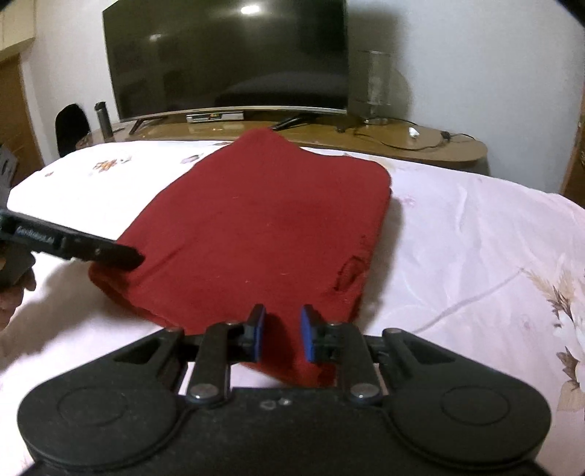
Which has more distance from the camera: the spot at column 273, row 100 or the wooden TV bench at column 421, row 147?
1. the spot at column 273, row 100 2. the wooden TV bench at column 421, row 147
1. the spot at column 273, row 100
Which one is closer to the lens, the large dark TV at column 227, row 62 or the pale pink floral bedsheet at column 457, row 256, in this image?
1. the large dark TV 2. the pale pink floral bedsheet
2. the pale pink floral bedsheet
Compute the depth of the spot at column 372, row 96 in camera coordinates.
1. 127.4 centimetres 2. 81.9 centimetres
2. 81.9 centimetres
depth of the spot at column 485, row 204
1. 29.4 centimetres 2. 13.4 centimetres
1. 29.4 centimetres
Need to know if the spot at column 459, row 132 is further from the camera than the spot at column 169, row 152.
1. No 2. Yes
2. Yes
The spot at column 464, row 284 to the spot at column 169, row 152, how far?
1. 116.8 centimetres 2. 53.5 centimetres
2. 53.5 centimetres
